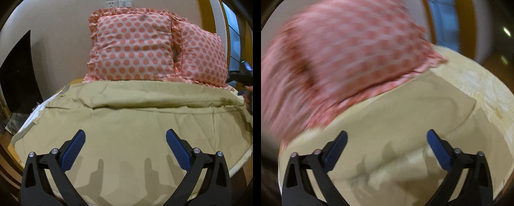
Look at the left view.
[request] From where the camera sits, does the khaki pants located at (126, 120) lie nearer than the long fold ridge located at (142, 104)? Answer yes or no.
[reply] yes
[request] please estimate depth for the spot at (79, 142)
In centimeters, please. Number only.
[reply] 9.1
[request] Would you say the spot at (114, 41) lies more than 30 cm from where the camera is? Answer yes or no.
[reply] yes
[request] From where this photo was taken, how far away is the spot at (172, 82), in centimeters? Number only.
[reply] 35.0
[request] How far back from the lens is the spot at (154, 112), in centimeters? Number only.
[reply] 23.5
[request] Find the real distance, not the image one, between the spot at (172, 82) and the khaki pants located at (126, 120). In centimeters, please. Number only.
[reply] 25.6
